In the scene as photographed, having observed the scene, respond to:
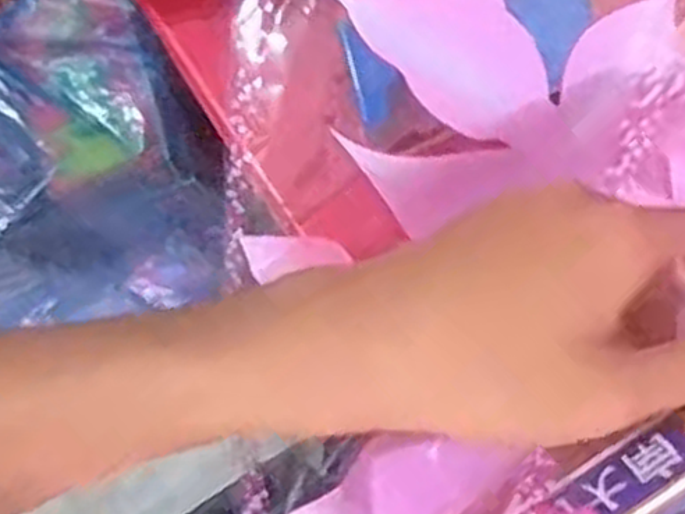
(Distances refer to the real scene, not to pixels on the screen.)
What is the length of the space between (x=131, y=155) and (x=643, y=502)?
46.5cm

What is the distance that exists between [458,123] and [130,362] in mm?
162

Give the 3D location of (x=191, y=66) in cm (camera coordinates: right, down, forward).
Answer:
(-7.1, -9.2, 47.8)

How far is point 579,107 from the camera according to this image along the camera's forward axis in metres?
0.39

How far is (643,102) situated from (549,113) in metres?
0.04

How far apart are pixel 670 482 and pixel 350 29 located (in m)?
0.21

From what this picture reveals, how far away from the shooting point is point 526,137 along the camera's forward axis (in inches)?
15.58

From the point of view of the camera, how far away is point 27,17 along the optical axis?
27.15 inches

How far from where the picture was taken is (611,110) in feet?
1.28

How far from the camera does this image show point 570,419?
0.952ft

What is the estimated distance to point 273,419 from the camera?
29.9cm

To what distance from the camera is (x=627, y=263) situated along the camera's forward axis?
11.79 inches

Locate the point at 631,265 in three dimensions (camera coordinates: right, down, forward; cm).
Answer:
(9.0, 0.3, 30.1)

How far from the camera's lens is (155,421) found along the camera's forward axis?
0.31 m

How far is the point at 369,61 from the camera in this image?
0.39 meters

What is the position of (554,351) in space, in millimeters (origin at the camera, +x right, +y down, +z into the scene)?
(63, 28, 289)
